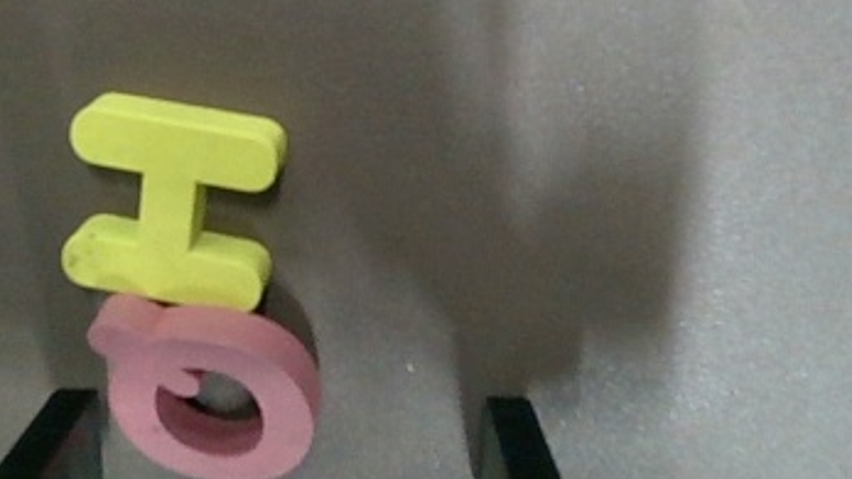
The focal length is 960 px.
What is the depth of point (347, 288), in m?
0.150
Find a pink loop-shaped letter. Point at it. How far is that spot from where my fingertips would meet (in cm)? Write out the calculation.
Where the fingertips would meet: pixel (291, 466), depth ≈ 16.4 cm
Pink loop-shaped letter: pixel (160, 352), depth ≈ 13.9 cm
Forward = object depth - fingertip depth = 13.9 - 16.4 = -2.5 cm
Right of the fingertips ≈ -1.8 cm
Down from the fingertips ≈ -2.6 cm
Total distance = √(forward² + right² + down²) = √((-2.5)² + (-1.8)² + (-2.6)²) = 4.0 cm
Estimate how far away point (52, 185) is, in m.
0.151
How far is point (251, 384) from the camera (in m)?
0.140
